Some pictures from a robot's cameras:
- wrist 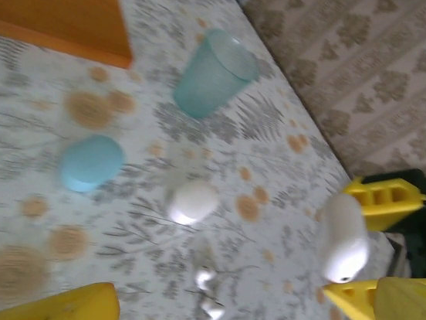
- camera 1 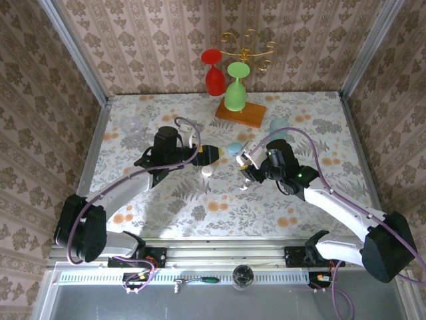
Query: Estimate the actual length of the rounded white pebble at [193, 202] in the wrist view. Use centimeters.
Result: Around 6.0 cm
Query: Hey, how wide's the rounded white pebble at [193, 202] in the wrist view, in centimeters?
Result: Around 4.2 cm
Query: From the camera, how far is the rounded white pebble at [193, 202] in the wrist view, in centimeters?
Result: Around 31.5 cm
